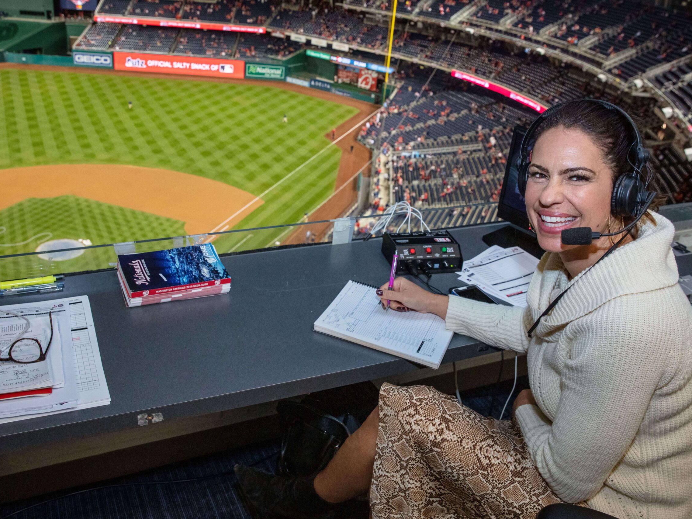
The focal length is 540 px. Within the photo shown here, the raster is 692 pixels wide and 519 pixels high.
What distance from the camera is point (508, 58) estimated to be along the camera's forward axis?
14.5 m

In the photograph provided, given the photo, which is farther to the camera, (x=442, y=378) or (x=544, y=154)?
(x=442, y=378)

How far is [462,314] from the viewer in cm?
162

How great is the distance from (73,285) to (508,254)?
1.61m

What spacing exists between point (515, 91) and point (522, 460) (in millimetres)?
13070

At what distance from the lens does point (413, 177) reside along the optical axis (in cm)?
1067

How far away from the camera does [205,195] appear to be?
10.8 meters

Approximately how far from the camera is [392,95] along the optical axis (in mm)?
15645

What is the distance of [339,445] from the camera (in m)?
1.66

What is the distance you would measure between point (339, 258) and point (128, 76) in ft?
53.1

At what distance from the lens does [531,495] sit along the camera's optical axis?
1.17 meters

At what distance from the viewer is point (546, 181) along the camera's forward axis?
3.87 ft

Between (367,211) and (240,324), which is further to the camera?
(367,211)

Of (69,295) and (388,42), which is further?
(388,42)

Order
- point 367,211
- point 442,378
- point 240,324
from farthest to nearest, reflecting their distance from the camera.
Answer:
point 367,211
point 442,378
point 240,324

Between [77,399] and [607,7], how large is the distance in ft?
47.6

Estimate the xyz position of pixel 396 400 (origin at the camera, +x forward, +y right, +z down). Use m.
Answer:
(1.24, 0.11, 0.32)

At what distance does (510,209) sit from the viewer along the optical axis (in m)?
2.40

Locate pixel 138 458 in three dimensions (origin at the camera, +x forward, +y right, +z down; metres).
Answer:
(1.89, -0.73, 0.70)

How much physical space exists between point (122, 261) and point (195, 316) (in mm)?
335

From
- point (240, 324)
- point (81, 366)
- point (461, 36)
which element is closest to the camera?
point (81, 366)

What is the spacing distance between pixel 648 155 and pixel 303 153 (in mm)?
12063

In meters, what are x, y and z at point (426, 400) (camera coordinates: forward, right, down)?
(1.23, 0.18, 0.32)
